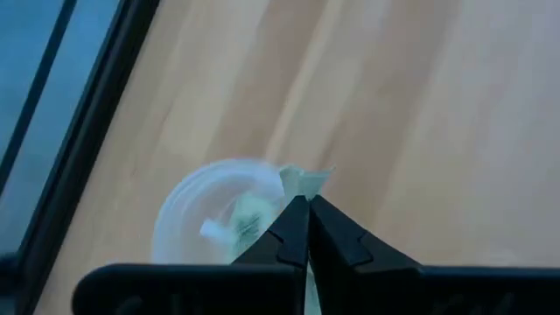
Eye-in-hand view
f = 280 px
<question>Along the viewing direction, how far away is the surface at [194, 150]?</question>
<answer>Around 242 mm.</answer>
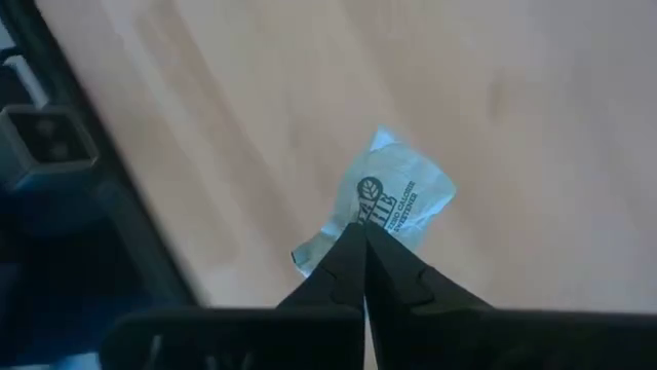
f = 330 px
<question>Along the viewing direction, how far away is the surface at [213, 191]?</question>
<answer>Around 225 mm.</answer>
